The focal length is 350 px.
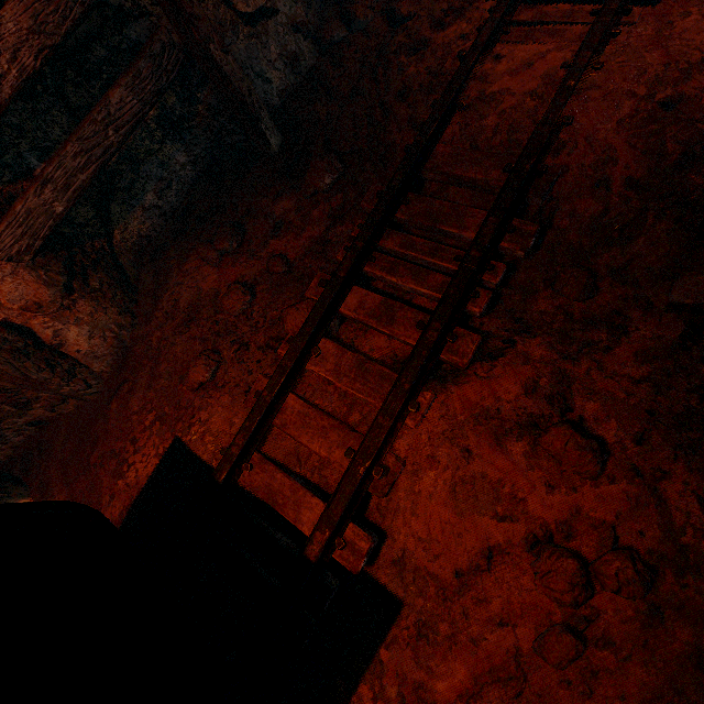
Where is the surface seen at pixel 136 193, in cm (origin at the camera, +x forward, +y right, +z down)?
(313, -192, -142)

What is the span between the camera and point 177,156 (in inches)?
130

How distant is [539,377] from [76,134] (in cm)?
325

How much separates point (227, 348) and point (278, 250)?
3.05 feet

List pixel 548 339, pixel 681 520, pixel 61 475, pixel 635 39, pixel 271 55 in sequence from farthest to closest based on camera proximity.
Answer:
1. pixel 271 55
2. pixel 61 475
3. pixel 635 39
4. pixel 548 339
5. pixel 681 520

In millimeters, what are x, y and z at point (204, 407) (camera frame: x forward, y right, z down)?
(2410, -1013, 380)

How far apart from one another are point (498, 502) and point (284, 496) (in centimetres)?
115

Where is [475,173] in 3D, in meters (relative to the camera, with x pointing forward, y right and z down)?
(2.30, 0.81, -1.17)

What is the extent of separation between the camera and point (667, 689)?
1440 millimetres

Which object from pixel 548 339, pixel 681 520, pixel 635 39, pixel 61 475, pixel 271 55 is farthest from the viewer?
pixel 271 55

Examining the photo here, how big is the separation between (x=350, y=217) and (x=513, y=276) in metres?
1.33

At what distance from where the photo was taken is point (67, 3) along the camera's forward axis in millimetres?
2053

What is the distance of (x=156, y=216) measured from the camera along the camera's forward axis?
337 cm

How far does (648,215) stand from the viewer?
6.74 feet

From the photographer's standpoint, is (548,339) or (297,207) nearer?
(548,339)

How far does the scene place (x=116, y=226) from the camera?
10.1 ft

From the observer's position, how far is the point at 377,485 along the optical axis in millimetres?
1881

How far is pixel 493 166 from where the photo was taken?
89.7 inches

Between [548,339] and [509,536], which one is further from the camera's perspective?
[548,339]

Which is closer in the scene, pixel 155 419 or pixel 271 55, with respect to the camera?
pixel 155 419

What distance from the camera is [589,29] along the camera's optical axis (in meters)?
2.36

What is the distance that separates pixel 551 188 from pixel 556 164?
0.14 m

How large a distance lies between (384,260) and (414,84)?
1669 mm
